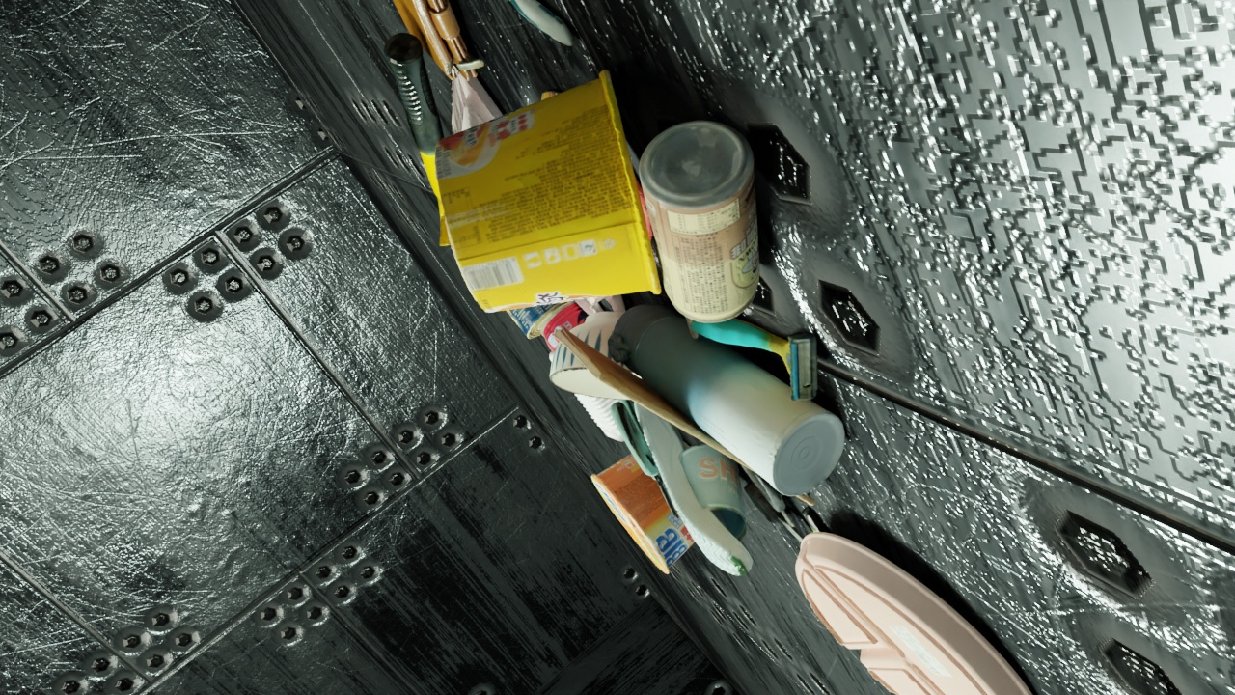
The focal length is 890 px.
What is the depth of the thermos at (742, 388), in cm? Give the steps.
Opposite edges: (628, 310), (831, 473)
Actual size across the line of sight ≈ 19.6 cm
Size in the image = √((831 - 628)² + (473 - 310)²) = 260 px
Depth = focal length · actual size / size in the image = 890 · 19.6 / 260 = 67.1 cm
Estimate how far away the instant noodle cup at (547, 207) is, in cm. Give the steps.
Opposite edges: (605, 71), (658, 294)
Actual size across the line of sight ≈ 13.9 cm
Size in the image = √((658 - 605)² + (294 - 71)²) = 229 px
Depth = focal length · actual size / size in the image = 890 · 13.9 / 229 = 54.0 cm
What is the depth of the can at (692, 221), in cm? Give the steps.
Opposite edges: (687, 122), (729, 319)
Actual size across the line of sight ≈ 11.2 cm
Size in the image = √((729 - 687)² + (319 - 122)²) = 201 px
Depth = focal length · actual size / size in the image = 890 · 11.2 / 201 = 49.6 cm
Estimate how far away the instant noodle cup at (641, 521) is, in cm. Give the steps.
Opposite edges: (612, 465), (678, 559)
Actual size across the line of sight ≈ 14.1 cm
Size in the image = √((678 - 612)² + (559 - 465)²) = 115 px
Depth = focal length · actual size / size in the image = 890 · 14.1 / 115 = 109.1 cm
